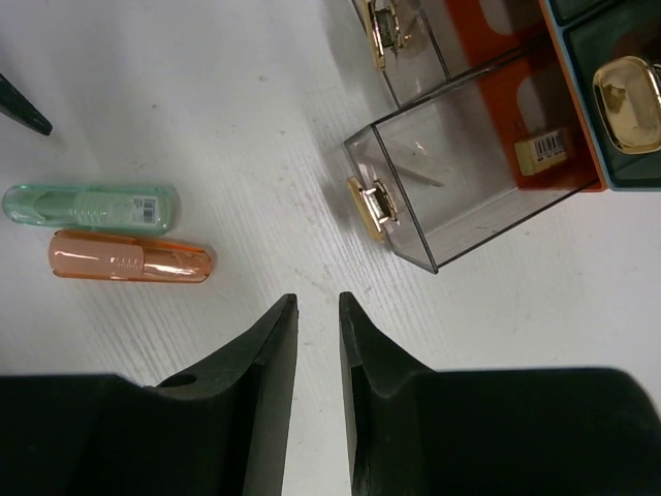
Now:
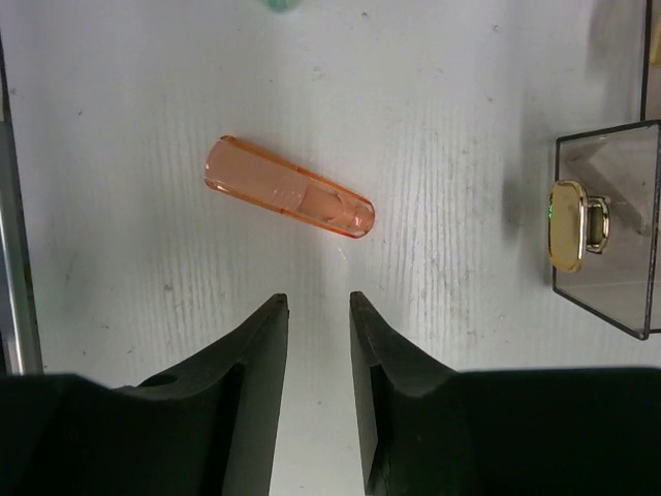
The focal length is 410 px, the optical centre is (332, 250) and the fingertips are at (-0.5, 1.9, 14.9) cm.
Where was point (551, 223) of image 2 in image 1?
[359, 210]
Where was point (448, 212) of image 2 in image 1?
[289, 229]
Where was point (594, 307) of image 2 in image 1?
[416, 258]
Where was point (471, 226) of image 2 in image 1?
[312, 232]
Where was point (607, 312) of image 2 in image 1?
[422, 260]
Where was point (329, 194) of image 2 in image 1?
[165, 256]
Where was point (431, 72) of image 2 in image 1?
[227, 130]
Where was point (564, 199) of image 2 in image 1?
[354, 192]
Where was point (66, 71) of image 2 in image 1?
out of view
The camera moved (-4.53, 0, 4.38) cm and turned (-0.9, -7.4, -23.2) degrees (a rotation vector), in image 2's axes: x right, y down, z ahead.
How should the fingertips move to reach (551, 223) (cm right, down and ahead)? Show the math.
In image 1: (359, 210)
Lens distortion: small
Corrected for the turn = (359, 210) rotated by (0.9, 7.4, 23.2) degrees = (427, 228)
Parallax in x = 427 - 551 = -124 px
Pixels from centre = 427 - 332 = 95 px
Depth = (focal length * move right - pixels from centre * move ahead) / parallax = (410 * (-4.53) - 95 * 4.38) / (-124) = (-1857.3 - 416.1) / (-124) = -2273.4 / (-124) = 18.3 cm
Right of the camera = (x - centre x) * depth / focal length = (551 - 332) * 18.3 / 410 = 9.8 cm
Down from the camera = (y - centre y) * depth / focal length = (223 - 250) * 18.3 / 410 = -1.2 cm
Offset = (right, down, depth) - fingertips = (9.8, -1.2, 18.3) - (-0.5, 1.9, 14.9) = (10.3, -3.1, 3.4) cm
Between the fingers? no
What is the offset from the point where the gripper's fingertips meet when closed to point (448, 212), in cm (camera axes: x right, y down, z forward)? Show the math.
In image 1: (289, 229)
Lens distortion: small
Corrected for the turn = (289, 229) rotated by (0.9, 7.4, 23.2) degrees = (354, 218)
Parallax in x = 354 - 448 = -94 px
Pixels from centre = 354 - 332 = 22 px
Depth = (focal length * move right - pixels from centre * move ahead) / parallax = (410 * (-4.53) - 22 * 4.38) / (-94) = (-1857.3 - 96.36) / (-94) = -1953.66 / (-94) = 20.8 cm
Right of the camera = (x - centre x) * depth / focal length = (448 - 332) * 20.8 / 410 = 5.9 cm
Down from the camera = (y - centre y) * depth / focal length = (212 - 250) * 20.8 / 410 = -1.9 cm
Offset = (right, down, depth) - fingertips = (5.9, -1.9, 20.8) - (-0.5, 1.9, 14.9) = (6.4, -3.8, 5.9) cm
Between the fingers? no
